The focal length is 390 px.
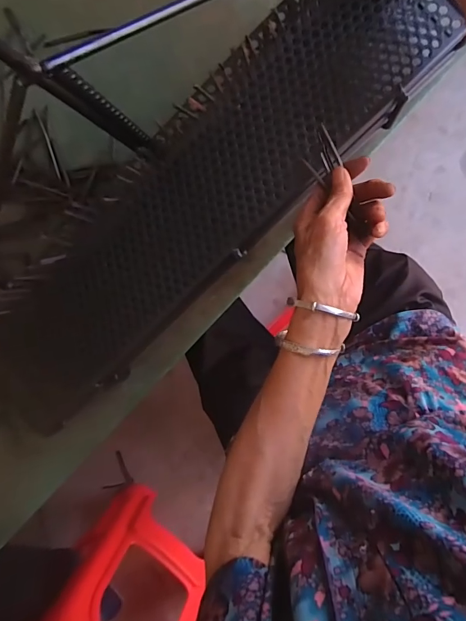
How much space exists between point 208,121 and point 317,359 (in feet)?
0.843

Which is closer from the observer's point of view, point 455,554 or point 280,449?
point 455,554

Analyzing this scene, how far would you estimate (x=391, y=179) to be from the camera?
97.9cm

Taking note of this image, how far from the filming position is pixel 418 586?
0.217m

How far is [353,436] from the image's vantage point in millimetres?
394

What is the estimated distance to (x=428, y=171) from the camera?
0.973 metres

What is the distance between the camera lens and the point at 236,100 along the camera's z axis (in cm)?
37.8

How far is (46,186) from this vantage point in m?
0.511

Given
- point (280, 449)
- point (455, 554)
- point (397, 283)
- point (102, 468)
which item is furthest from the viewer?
point (102, 468)

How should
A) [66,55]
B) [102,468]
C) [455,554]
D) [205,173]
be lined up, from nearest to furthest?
[455,554] → [66,55] → [205,173] → [102,468]

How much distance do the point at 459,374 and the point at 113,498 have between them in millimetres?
1113

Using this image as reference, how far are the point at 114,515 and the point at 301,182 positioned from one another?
1.082 metres

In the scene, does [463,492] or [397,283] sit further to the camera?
[397,283]

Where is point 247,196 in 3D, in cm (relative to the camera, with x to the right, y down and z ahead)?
(1.5, -11.5, 38.5)

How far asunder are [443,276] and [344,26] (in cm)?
79.6

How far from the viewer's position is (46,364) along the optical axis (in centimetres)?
47.0

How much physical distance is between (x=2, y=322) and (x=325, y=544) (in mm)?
396

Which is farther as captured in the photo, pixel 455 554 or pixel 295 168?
pixel 295 168

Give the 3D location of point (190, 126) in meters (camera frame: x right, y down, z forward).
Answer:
(-0.042, -0.186, 0.390)

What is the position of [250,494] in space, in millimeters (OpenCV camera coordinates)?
(17, 158, 340)

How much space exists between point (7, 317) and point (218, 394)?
270mm

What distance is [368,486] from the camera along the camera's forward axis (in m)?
0.293

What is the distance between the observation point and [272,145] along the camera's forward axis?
37.5 centimetres
